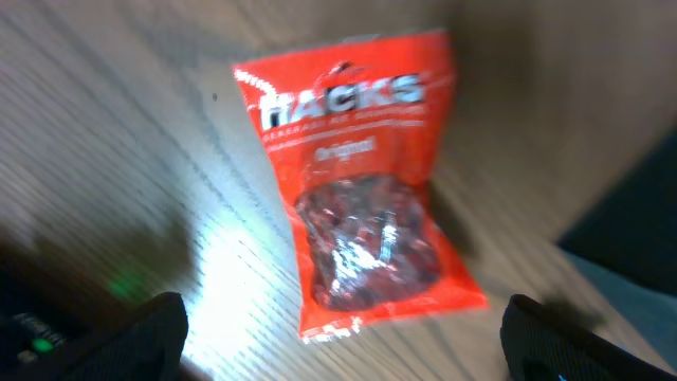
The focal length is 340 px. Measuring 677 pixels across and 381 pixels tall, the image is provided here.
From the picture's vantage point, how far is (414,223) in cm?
17.8

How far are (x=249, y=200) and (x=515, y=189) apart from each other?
0.168m

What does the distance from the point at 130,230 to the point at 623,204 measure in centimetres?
31.5

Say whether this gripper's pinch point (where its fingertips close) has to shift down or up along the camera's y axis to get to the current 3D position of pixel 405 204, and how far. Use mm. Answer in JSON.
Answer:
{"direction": "up", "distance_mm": 27}

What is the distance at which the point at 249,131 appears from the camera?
0.203 m

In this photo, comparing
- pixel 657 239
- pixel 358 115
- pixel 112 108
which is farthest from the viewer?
pixel 657 239

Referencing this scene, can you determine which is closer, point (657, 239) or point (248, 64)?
point (248, 64)

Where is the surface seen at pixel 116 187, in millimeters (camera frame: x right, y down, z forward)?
(-135, -2, 204)

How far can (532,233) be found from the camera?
0.224 metres

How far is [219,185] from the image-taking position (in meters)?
0.207

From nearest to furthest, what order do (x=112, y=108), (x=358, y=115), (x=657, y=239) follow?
(x=358, y=115) → (x=112, y=108) → (x=657, y=239)

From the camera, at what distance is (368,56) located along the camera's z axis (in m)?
0.178

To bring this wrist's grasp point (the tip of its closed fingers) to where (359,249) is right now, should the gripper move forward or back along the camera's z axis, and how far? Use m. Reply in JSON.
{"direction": "forward", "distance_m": 0.085}

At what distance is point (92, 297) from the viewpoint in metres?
0.215

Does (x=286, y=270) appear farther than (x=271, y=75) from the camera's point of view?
Yes

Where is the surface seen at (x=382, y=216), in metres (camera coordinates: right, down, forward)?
(0.021, 0.013, 0.175)

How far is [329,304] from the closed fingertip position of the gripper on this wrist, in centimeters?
9.8

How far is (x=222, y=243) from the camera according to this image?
21.3 centimetres

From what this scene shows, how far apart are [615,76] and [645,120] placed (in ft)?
0.116

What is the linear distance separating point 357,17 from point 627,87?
17.3cm

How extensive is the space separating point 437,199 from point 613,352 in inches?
6.13

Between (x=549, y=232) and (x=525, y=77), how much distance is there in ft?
0.330

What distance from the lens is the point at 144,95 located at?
0.644 feet

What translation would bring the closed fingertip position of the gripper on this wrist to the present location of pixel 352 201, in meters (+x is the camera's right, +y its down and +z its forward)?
(0.007, -0.028, 0.080)

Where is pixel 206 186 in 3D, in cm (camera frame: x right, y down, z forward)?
(-8.1, -0.2, 20.7)

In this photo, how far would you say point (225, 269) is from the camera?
8.51 inches

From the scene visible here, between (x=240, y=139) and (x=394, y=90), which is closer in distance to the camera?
(x=394, y=90)
